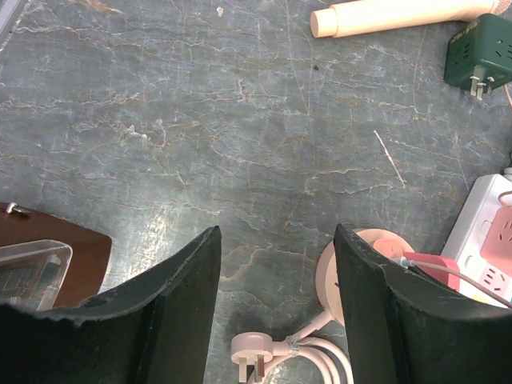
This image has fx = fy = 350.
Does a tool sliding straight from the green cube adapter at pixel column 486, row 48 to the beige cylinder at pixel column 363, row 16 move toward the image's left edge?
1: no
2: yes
2
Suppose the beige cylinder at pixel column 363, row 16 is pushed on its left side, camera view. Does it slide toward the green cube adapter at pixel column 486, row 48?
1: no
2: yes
2
